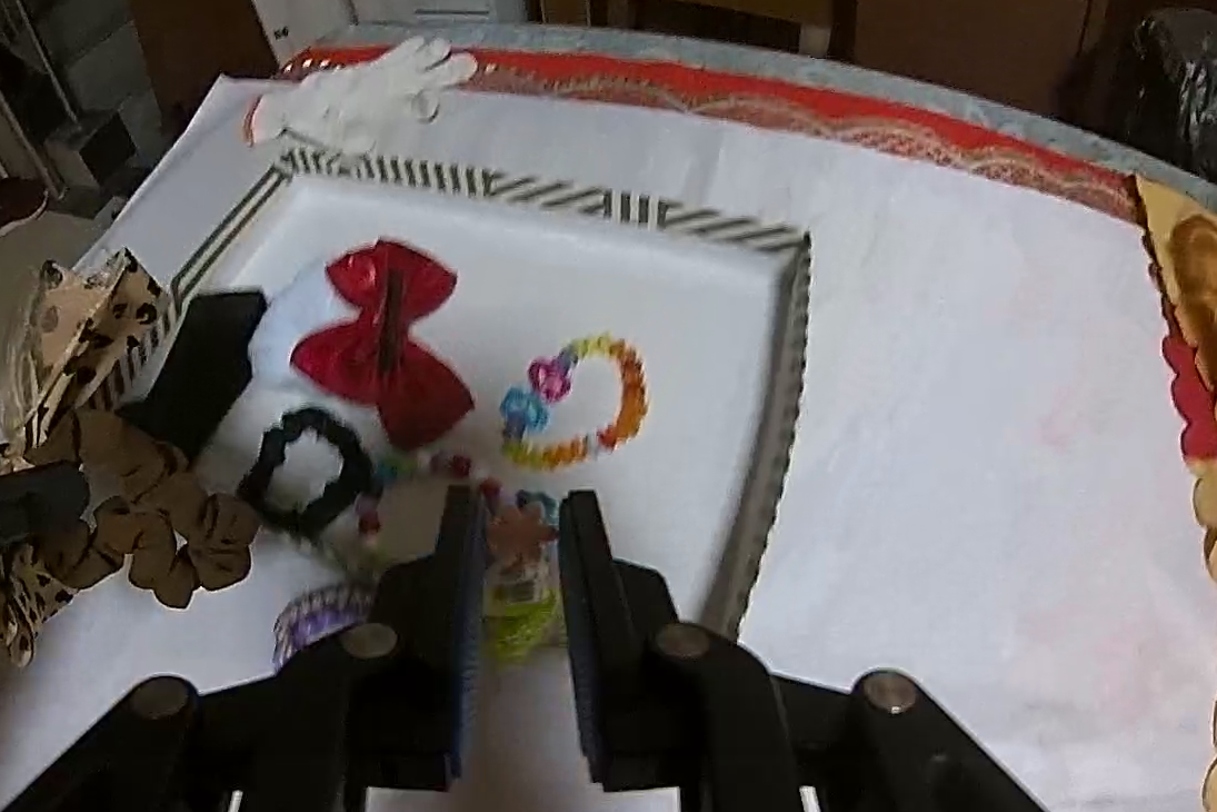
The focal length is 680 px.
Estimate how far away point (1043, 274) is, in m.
0.329
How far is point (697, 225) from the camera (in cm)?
34.5
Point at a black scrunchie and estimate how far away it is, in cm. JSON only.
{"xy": [352, 478], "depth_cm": 29.5}
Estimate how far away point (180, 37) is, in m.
1.000
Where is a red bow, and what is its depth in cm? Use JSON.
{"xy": [371, 363], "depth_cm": 31.1}
